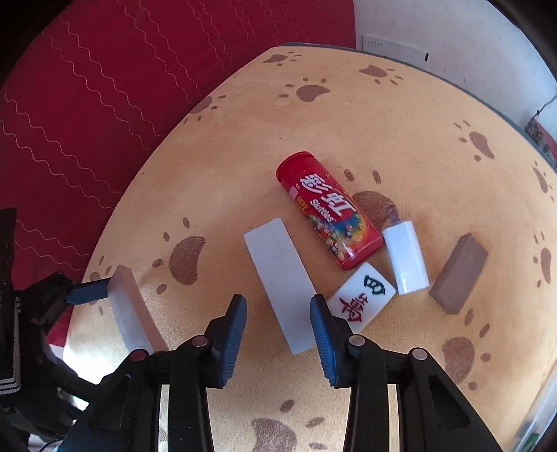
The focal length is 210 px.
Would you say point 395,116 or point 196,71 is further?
point 196,71

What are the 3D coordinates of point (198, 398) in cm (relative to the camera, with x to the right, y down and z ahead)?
(-2.4, 4.6, 4.9)

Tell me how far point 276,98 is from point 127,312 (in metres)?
0.27

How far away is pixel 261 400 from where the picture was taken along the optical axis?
12.8cm

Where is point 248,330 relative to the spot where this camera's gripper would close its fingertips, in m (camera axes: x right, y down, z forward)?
(-0.024, 0.026, 0.017)

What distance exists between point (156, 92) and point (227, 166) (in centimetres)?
17.5

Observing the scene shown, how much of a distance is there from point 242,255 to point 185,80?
0.933ft

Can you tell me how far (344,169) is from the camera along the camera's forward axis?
6.63 inches

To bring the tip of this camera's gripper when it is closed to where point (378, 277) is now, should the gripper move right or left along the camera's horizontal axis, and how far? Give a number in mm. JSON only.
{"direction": "right", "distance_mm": 59}

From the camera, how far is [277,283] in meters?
0.14

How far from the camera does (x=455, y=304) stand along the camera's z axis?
107mm

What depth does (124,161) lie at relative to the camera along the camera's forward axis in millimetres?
212

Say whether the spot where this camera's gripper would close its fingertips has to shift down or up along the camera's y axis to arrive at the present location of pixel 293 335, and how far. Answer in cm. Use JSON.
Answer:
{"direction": "down", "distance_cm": 2.3}

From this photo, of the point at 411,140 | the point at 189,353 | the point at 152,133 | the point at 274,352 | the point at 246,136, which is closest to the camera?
the point at 189,353

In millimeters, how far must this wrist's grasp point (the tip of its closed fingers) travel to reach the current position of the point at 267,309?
23

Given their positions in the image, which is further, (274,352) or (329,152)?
(329,152)

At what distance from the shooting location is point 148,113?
0.681 ft

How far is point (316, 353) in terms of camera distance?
13.2 cm

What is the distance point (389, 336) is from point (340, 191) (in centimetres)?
10.6

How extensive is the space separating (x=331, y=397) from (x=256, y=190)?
0.17 m

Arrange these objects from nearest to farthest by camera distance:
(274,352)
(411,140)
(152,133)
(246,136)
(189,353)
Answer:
(189,353) < (274,352) < (411,140) < (246,136) < (152,133)

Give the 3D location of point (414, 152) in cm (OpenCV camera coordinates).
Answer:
(12.7, -8.8, 16.0)

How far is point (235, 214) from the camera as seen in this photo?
0.578ft

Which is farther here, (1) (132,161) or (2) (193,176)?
(1) (132,161)

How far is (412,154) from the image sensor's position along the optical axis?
0.523 feet

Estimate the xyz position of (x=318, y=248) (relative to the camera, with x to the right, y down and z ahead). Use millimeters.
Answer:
(28, 3, 153)

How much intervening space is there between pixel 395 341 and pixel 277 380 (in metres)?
0.09
